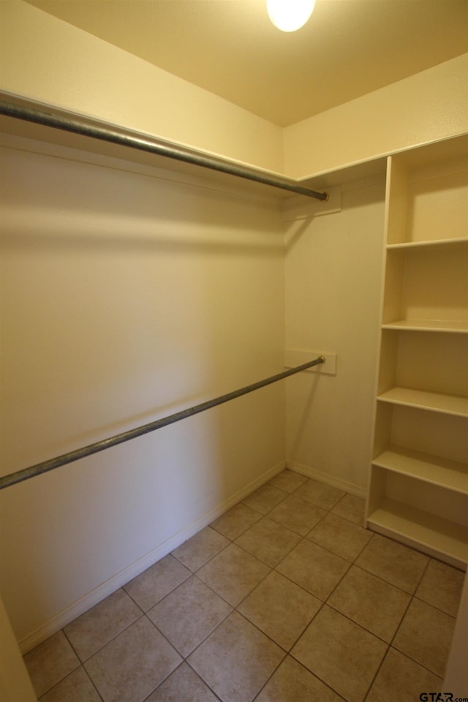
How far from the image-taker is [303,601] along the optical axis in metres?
1.57

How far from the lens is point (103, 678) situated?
129cm

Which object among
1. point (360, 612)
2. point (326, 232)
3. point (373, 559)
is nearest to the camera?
point (360, 612)

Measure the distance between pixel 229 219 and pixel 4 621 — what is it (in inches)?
80.9

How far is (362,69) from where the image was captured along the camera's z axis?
1.59m

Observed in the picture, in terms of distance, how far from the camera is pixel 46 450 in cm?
137

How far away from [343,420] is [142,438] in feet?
4.85

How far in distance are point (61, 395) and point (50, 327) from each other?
0.31 metres

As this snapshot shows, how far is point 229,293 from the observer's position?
2.03m

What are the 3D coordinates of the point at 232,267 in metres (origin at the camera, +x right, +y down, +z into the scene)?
(-0.01, -0.55, 2.03)

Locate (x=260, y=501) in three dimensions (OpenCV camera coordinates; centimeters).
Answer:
(20, 114, 234)

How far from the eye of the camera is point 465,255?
1668 millimetres

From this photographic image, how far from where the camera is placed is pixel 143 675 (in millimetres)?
1290

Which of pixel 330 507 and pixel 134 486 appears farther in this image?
pixel 330 507

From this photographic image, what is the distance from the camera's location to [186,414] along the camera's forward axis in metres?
1.47

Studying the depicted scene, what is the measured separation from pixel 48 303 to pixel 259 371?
147 centimetres

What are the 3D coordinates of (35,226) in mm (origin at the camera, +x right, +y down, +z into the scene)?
(-815, -512, 1262)

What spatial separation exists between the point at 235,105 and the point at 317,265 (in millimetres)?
1129

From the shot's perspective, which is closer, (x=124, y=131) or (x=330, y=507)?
(x=124, y=131)

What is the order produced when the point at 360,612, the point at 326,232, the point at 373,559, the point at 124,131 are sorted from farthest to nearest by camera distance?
the point at 326,232, the point at 373,559, the point at 360,612, the point at 124,131

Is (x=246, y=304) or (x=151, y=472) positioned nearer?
(x=151, y=472)

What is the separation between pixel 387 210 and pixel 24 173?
1.68 metres

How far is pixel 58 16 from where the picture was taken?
3.97 ft
